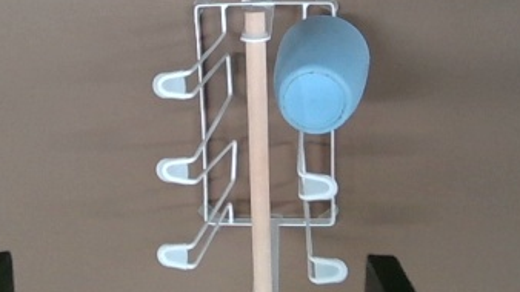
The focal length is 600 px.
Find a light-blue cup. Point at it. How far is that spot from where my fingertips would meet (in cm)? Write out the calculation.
Where the fingertips would meet: at (188, 290), depth ~ 16.4 cm
Light-blue cup: at (322, 57), depth ~ 43.3 cm
Forward = object depth - fingertip depth = 43.3 - 16.4 = 26.9 cm
Right of the fingertips ~ 8.0 cm
Down from the fingertips ~ -6.8 cm
Distance = sqrt(forward**2 + right**2 + down**2) = sqrt(26.9**2 + 8.0**2 + (-6.8)**2) = 28.9 cm
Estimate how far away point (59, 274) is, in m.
0.66
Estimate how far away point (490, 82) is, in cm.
56.6
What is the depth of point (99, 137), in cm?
62.2
